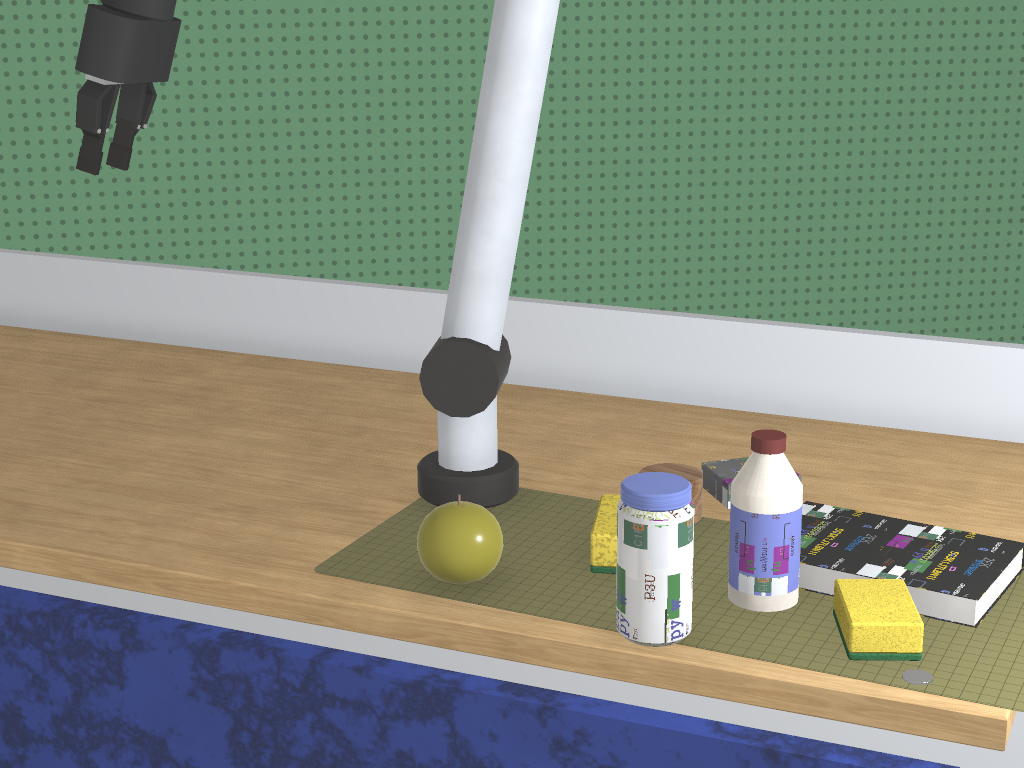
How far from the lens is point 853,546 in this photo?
60.21 inches

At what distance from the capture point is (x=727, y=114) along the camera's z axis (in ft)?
12.988

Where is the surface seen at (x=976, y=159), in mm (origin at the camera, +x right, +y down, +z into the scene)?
(1136, -549, 4090)

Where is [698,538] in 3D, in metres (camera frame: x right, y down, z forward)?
(0.181, 0.150, 1.621)

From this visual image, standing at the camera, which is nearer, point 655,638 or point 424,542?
point 655,638

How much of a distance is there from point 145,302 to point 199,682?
51.25 inches

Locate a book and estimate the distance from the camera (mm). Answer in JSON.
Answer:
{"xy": [911, 555], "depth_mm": 1508}

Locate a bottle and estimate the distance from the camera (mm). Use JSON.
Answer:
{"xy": [765, 528], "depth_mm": 1436}

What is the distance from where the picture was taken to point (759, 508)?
143.2cm

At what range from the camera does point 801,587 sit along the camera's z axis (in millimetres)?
1504

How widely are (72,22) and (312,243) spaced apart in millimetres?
719

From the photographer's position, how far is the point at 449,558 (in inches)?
58.46

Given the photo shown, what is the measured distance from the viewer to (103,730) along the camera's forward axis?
3.742 feet

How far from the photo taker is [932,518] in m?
1.666

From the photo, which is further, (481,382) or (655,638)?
(481,382)

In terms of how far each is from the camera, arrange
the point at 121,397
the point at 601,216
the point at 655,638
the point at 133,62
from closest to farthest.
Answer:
1. the point at 655,638
2. the point at 133,62
3. the point at 121,397
4. the point at 601,216

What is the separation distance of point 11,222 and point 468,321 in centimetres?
239.0

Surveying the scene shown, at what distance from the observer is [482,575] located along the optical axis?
150.4cm

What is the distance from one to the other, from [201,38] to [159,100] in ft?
0.551
